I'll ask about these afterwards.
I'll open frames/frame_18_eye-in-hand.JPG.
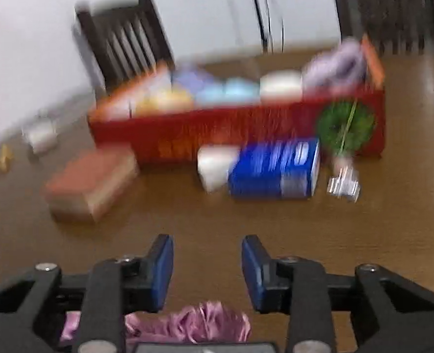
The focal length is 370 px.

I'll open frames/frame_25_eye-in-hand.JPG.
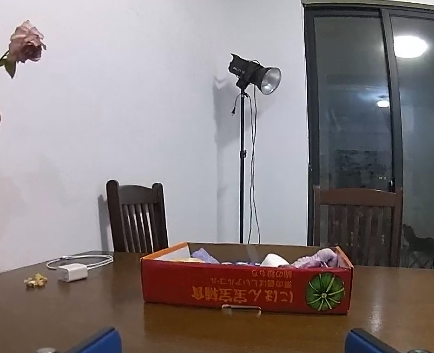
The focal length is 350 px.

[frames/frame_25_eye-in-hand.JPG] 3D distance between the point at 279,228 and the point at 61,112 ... 1607mm
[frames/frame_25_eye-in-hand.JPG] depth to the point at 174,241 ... 1744mm
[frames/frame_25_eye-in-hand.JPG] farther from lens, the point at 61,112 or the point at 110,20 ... The point at 110,20
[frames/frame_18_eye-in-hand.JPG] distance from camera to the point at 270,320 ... 208mm
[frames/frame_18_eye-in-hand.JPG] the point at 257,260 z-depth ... 112mm
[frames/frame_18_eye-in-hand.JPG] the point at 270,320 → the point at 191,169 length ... 225mm
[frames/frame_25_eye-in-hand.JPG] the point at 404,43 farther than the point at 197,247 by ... 1362mm
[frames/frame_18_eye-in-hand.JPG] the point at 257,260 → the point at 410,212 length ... 201mm
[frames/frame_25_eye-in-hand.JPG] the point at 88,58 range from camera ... 1121mm
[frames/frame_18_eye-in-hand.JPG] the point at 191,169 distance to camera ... 403mm
